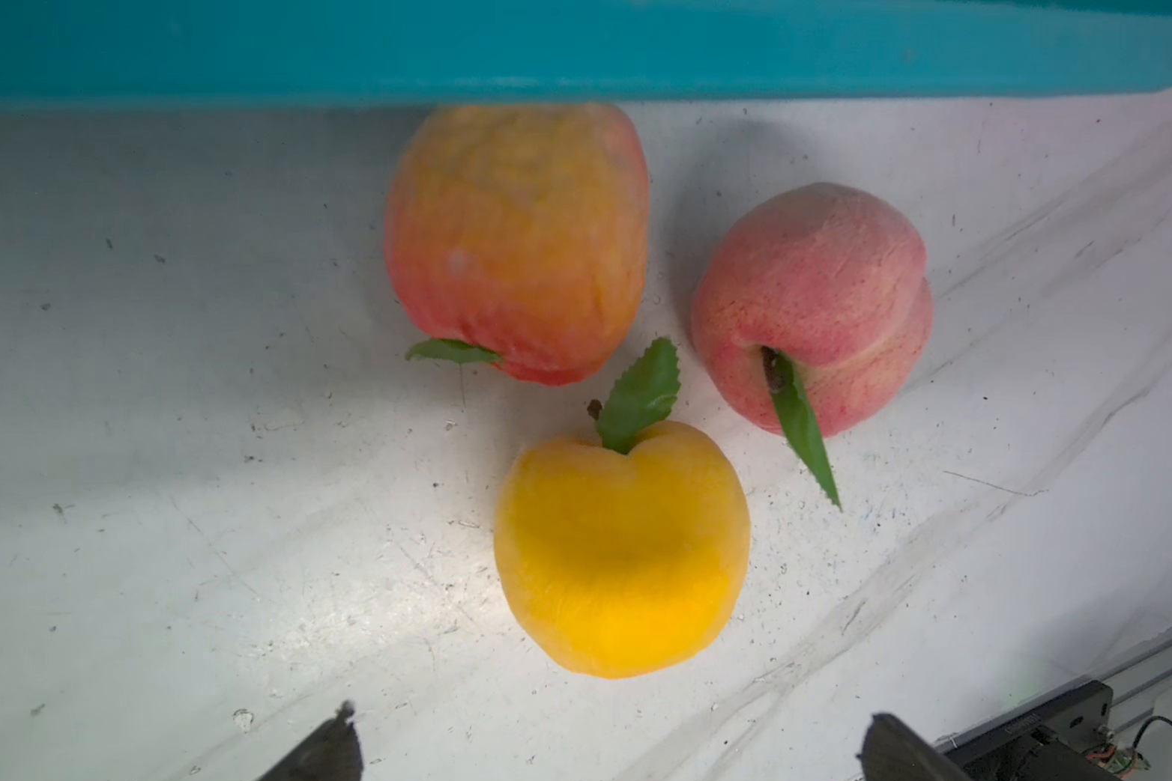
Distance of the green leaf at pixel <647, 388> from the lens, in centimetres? 14.3 cm
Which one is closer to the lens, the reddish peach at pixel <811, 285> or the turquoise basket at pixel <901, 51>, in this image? The turquoise basket
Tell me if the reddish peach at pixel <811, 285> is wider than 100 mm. No
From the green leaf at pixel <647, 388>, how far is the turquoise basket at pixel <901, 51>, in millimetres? 84 mm
